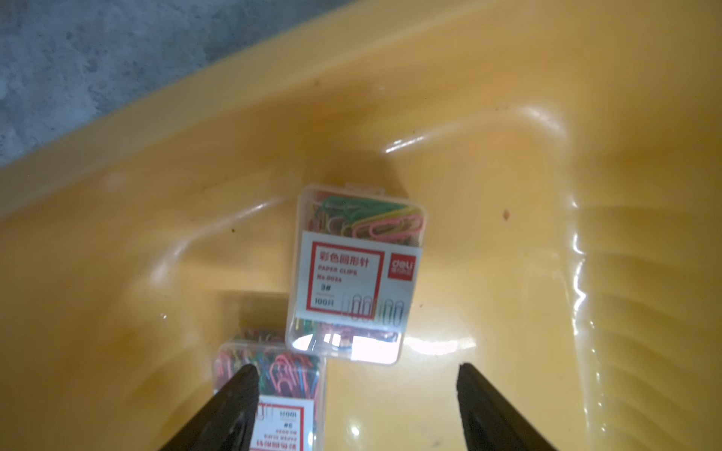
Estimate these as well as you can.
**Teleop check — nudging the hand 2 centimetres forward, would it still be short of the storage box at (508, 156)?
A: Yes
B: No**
A: Yes

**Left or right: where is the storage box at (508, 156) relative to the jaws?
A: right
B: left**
A: right

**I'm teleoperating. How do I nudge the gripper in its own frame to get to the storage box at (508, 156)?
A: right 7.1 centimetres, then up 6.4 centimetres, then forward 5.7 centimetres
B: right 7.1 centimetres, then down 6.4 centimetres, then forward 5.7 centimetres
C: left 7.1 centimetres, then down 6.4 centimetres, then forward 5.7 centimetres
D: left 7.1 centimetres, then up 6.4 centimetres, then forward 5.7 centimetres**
A: right 7.1 centimetres, then up 6.4 centimetres, then forward 5.7 centimetres

